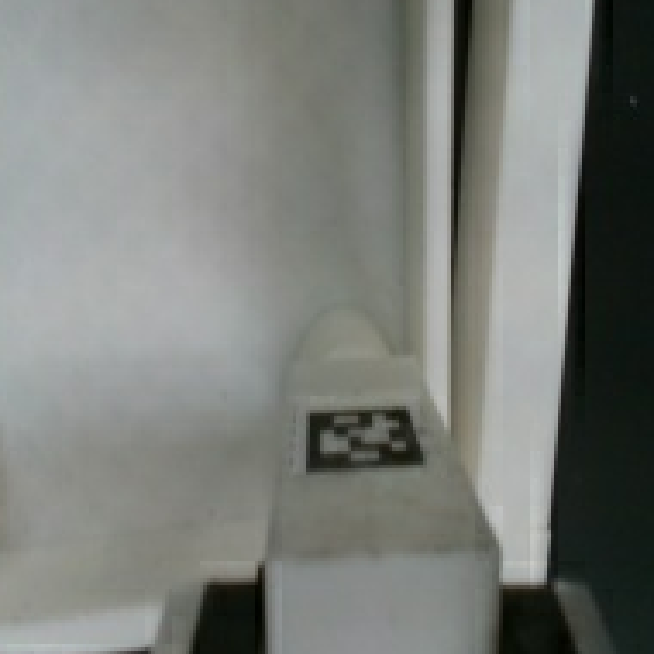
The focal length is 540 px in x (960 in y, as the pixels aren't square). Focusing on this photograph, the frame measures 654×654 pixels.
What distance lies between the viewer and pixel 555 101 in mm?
130

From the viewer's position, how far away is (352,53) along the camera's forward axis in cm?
15.0

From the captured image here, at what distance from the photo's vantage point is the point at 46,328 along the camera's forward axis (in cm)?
15.1

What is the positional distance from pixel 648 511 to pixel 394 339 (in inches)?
3.70

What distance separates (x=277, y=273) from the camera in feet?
0.511

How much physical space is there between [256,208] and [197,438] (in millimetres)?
42

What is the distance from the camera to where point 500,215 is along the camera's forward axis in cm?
13.4

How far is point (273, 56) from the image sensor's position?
5.84 inches

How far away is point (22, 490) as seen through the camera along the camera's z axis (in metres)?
0.156

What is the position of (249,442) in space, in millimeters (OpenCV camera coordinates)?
(-23, 19, 161)

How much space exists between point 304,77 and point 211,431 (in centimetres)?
6.3

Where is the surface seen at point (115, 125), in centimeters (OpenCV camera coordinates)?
(-5.5, -3.0, 14.5)

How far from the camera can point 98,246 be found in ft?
0.489

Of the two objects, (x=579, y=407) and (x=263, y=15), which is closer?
(x=263, y=15)

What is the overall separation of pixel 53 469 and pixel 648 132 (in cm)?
18.2

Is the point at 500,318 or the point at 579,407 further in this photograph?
the point at 579,407

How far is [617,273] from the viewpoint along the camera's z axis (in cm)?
16.6

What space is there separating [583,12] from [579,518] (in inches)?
3.66

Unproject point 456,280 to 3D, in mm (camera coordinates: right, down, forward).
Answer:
(36, -7, 151)

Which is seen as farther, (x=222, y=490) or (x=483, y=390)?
(x=222, y=490)

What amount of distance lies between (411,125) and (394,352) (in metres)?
0.038
